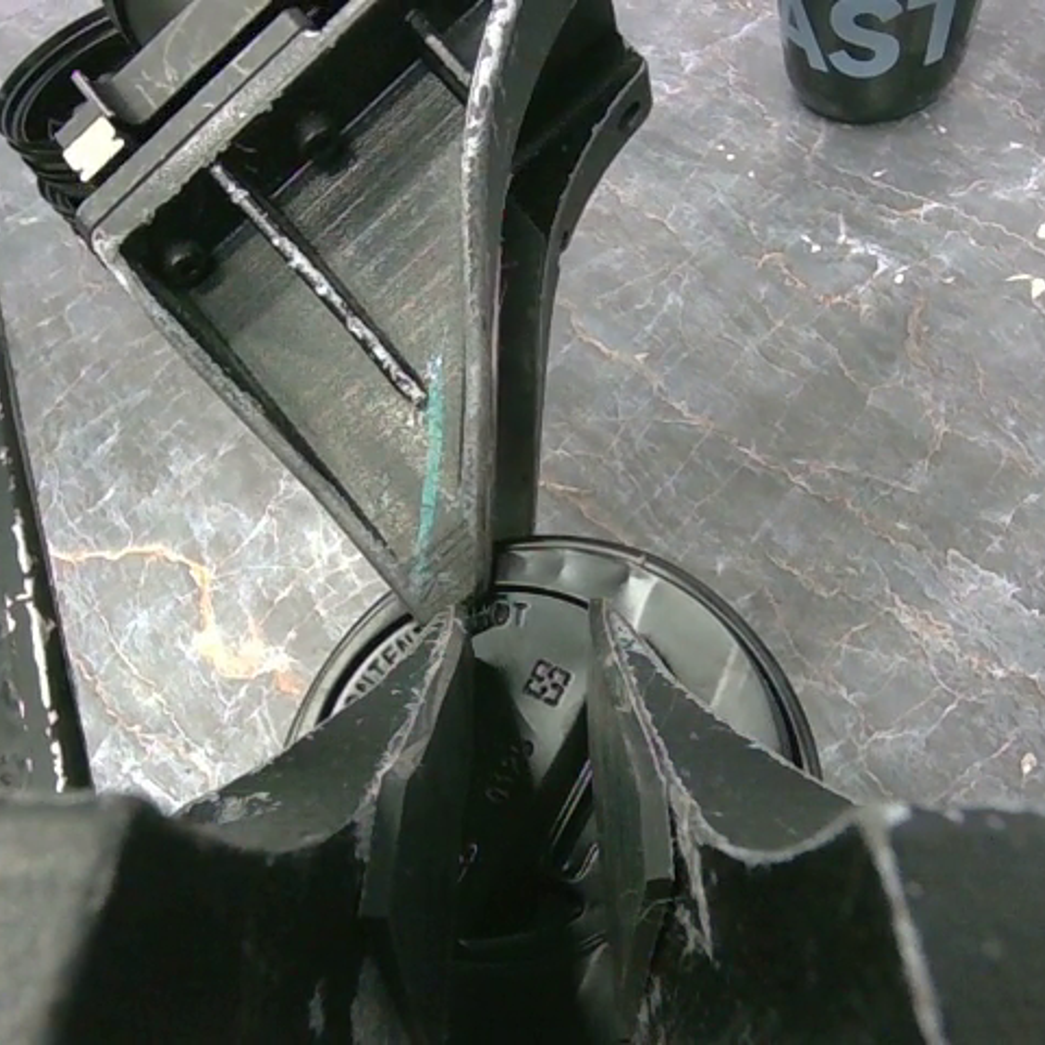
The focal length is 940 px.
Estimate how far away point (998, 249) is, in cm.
31.1
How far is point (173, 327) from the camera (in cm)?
15.1
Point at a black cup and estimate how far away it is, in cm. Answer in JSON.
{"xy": [871, 48], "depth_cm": 32.6}
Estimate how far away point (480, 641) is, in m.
0.158
